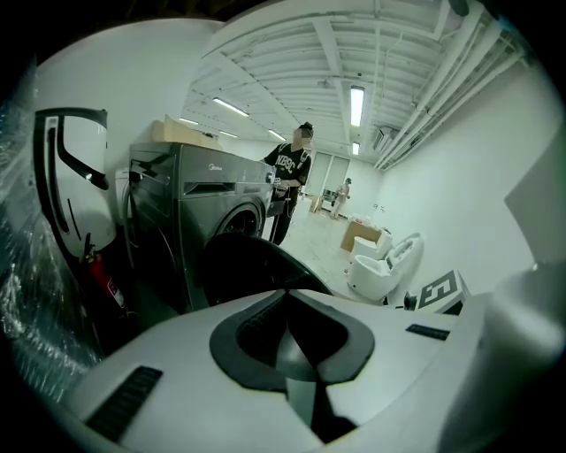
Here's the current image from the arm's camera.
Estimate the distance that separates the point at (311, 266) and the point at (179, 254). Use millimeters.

1761 mm

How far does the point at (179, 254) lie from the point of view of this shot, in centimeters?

32.9 cm

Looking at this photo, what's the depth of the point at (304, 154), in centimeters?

126.1 cm

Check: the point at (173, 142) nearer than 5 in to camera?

No

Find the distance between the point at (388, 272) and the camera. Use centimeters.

127.9 cm

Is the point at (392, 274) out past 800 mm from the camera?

Yes

